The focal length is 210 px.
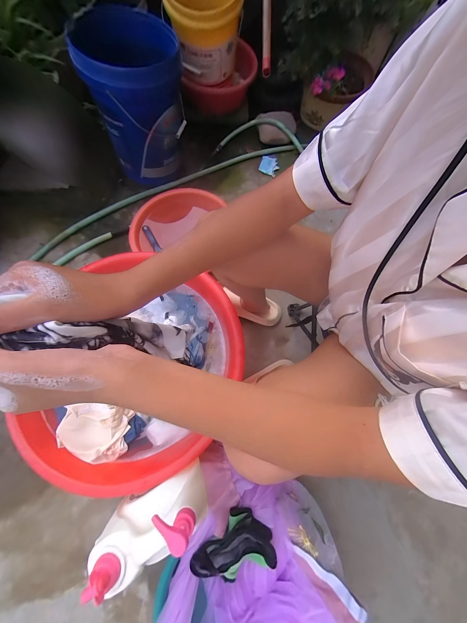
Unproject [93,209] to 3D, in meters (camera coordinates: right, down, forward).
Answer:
(-0.595, -0.433, 0.887)

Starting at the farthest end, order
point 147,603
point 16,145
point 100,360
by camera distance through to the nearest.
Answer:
point 16,145, point 147,603, point 100,360

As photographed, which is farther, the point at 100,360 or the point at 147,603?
the point at 147,603

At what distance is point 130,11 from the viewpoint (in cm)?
65.3

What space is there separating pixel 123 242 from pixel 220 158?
0.60 m

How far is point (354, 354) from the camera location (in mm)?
348

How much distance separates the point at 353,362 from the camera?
340 millimetres

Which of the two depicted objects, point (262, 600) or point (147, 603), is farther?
point (147, 603)

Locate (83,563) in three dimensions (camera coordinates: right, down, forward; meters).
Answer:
(-0.386, 0.648, 0.536)

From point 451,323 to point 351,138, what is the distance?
19.1cm

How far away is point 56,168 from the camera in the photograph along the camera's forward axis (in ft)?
2.96

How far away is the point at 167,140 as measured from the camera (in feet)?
2.46

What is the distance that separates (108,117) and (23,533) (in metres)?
1.27

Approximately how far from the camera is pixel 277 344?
0.71 metres

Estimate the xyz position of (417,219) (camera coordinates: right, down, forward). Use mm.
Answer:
(178, -88, 201)

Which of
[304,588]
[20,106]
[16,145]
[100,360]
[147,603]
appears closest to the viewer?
[100,360]

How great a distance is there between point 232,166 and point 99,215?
1.988 ft

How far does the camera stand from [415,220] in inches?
7.96

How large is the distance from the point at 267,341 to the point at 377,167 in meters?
0.57

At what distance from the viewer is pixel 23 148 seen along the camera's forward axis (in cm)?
79.3

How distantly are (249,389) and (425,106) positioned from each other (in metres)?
0.27

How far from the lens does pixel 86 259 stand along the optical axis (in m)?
0.80

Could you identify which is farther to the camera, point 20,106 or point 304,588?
point 20,106
